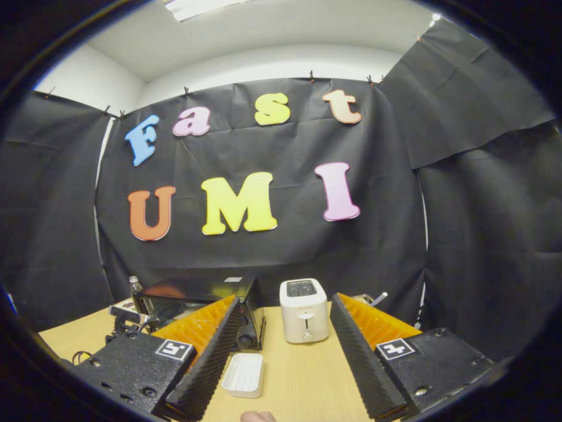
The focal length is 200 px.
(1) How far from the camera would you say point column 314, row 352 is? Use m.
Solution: 0.379 m
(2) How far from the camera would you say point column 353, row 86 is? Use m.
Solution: 0.966 m
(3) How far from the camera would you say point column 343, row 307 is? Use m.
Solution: 0.117 m
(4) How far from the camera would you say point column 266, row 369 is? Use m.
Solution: 0.317 m
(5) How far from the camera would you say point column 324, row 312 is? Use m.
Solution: 0.443 m
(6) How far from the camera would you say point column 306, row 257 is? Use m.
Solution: 0.856 m
